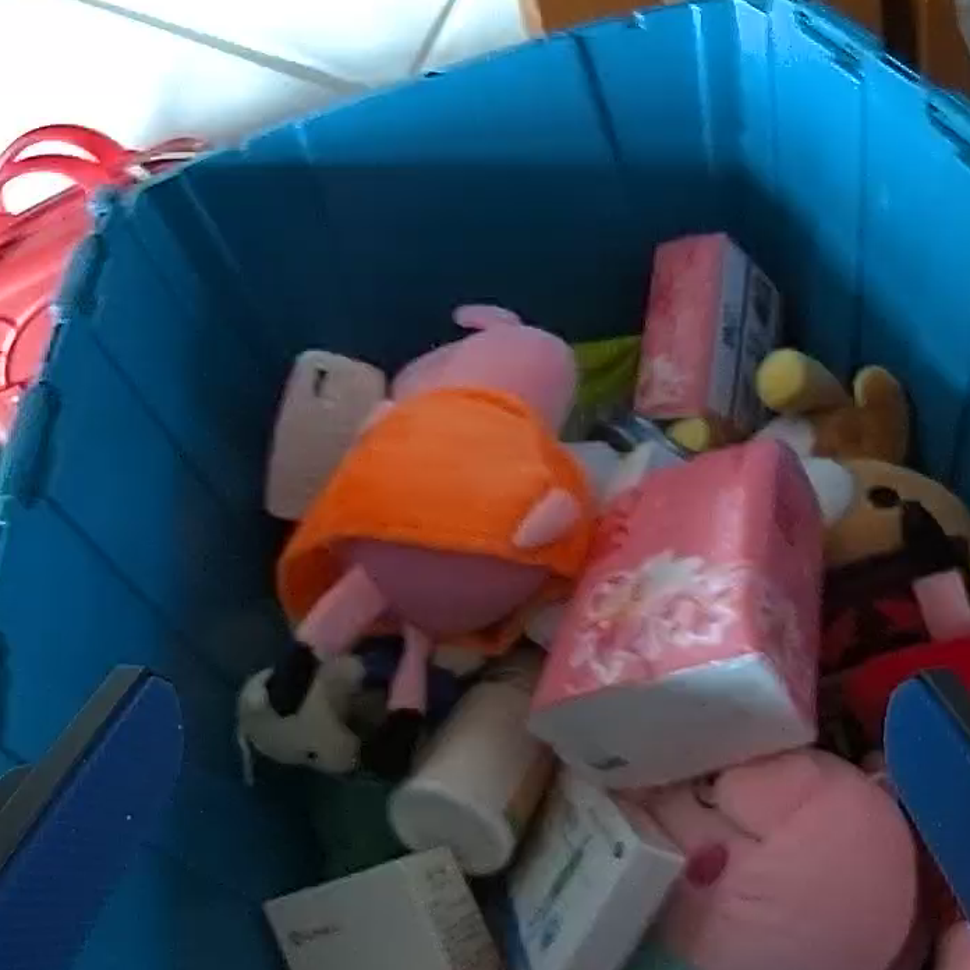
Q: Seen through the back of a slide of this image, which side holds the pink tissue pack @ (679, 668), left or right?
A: left
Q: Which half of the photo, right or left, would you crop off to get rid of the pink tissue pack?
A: right
